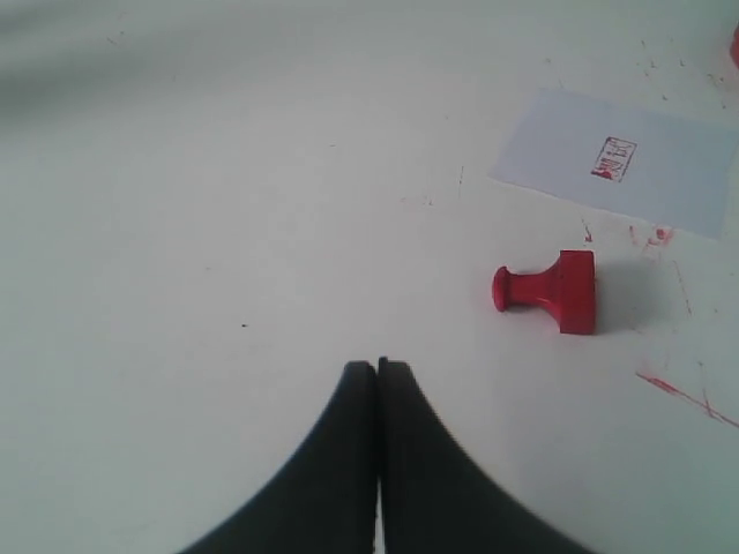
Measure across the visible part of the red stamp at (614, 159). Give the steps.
True size ≈ 1.9 cm
Edge pixels: (600, 153), (627, 165)
Apparent size = √((627 − 600)² + (165 − 153)²) = 30 px
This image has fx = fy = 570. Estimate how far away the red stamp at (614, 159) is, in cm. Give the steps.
Distance from the camera = focal length × true size / apparent size = 570 × 1.9 / 30 = 36.1 cm
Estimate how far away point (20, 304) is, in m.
0.344
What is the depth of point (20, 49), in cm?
53.5
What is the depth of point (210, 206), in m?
0.385
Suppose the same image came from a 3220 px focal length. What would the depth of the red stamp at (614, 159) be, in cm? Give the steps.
Distance from the camera = focal length × true size / apparent size = 3220 × 1.9 / 30 = 203.9 cm
